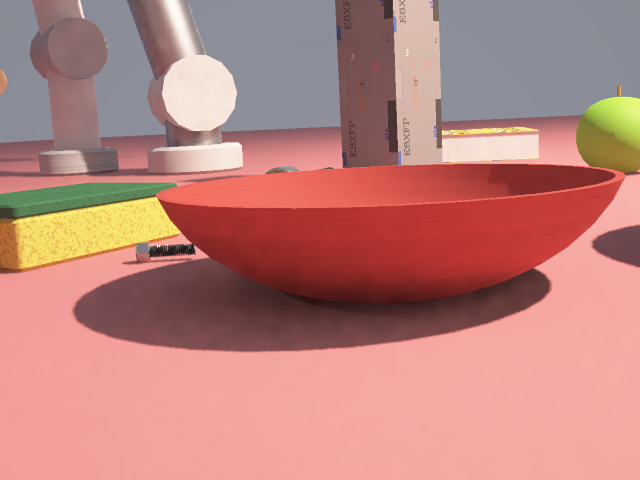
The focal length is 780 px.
Question: Let me know the depth of the book at (x=490, y=144). Use m. Return JSON.
Answer: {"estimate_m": 0.945}

Question: Tell me the distance between the camera and the point at (x=360, y=198). Use m. Return JSON.
Answer: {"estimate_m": 0.361}

Question: How distant is the point at (x=41, y=459) from the book at (x=490, y=144) in m? Return JSON.
Answer: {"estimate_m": 0.852}

